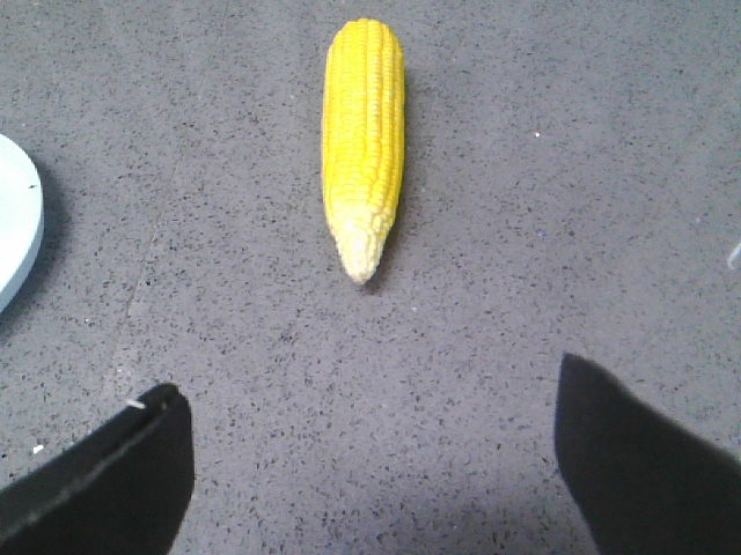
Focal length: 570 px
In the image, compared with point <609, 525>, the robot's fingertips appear higher.
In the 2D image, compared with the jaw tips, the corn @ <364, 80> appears higher.
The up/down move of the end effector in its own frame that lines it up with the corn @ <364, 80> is 55 mm up.
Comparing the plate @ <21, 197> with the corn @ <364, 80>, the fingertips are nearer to the corn.
